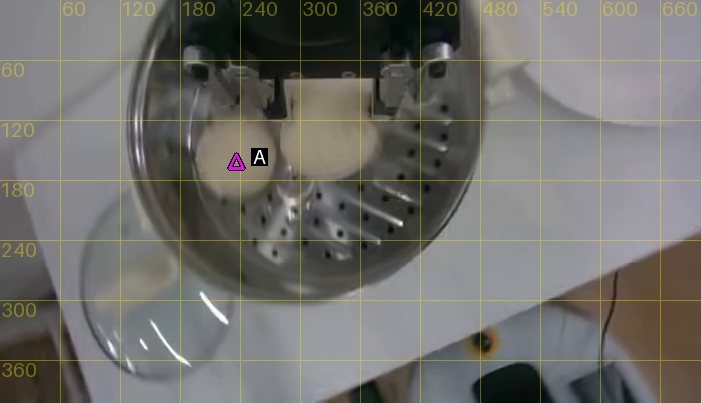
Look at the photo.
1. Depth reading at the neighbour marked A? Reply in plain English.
The estimated depth of the neighbour marked A from the camera is 318 mm.
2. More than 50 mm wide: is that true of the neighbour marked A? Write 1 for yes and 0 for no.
1
